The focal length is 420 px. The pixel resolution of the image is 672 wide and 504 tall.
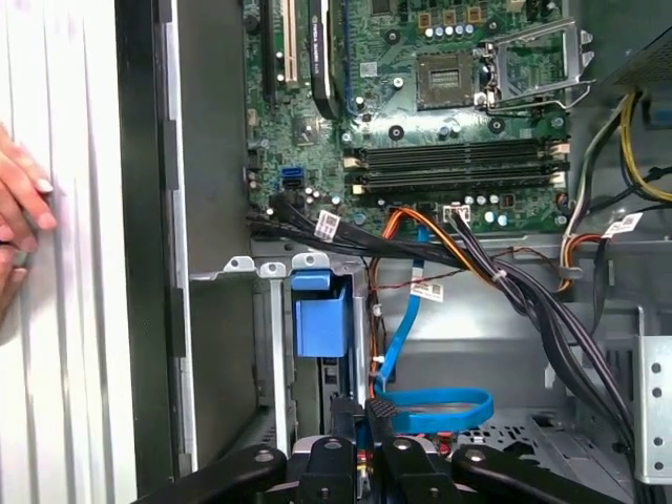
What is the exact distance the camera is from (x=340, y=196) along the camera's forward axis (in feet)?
1.09

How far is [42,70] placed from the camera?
0.39 metres

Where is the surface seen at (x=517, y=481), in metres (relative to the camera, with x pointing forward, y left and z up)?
(0.099, -0.044, -0.054)

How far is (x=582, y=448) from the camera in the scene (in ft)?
0.93

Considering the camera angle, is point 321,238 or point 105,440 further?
point 105,440

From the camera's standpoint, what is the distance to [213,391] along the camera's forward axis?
25.5cm

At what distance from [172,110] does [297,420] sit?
0.515 ft

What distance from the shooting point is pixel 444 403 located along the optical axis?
21.5cm

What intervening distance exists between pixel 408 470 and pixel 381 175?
24.7cm

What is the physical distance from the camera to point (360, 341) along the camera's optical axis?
20.1 cm

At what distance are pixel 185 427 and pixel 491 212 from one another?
0.809 feet

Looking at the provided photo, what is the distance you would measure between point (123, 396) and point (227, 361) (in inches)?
6.49

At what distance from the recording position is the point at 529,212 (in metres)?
0.31

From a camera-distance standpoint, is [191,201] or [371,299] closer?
[191,201]

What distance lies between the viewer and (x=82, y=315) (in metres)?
0.39

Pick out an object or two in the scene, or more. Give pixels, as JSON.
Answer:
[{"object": "blue cable", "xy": [441, 399]}]

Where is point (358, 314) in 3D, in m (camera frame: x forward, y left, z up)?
(0.201, -0.012, -0.027)

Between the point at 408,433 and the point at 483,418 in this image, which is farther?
the point at 483,418
